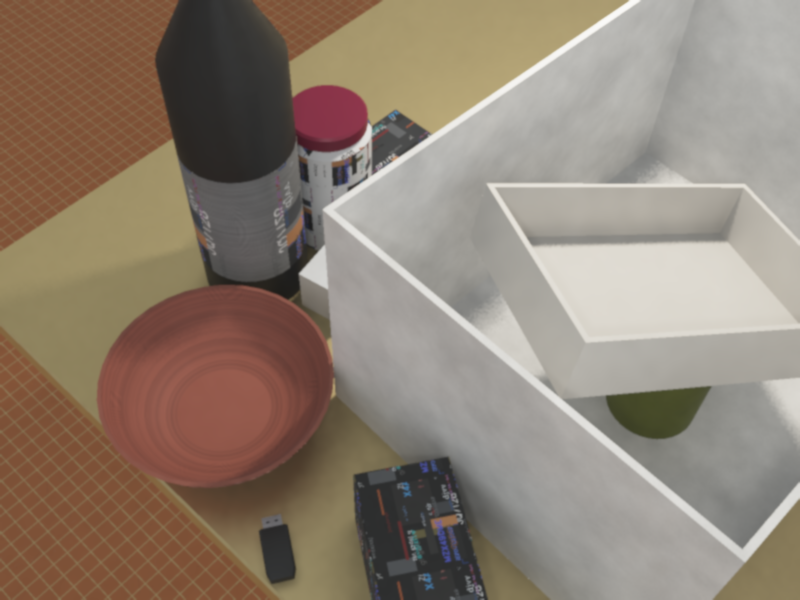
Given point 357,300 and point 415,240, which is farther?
point 415,240

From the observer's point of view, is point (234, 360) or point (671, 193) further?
point (234, 360)

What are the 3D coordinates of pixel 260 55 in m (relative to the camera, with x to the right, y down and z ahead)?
(-0.089, -0.157, 0.598)

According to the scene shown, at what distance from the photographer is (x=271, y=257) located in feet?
2.41

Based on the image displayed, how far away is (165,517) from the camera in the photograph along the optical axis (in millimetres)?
1504

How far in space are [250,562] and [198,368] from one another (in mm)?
166

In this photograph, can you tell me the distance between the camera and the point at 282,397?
0.73 m

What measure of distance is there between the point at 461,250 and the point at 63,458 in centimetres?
107.5

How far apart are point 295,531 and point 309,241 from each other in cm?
25.9

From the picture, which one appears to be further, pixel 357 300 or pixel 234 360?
pixel 234 360

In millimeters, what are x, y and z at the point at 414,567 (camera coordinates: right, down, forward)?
(9, 166, 580)

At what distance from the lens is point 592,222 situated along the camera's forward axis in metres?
0.68

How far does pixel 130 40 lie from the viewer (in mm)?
2198

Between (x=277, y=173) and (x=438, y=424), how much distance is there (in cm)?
21.4

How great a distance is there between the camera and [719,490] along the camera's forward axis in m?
0.69

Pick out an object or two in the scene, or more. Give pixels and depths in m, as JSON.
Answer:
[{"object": "tray", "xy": [645, 283], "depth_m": 0.659}, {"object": "plug", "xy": [277, 550], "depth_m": 0.653}]

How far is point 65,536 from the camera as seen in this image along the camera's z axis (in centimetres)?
148.2

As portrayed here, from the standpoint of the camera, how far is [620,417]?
0.72 metres
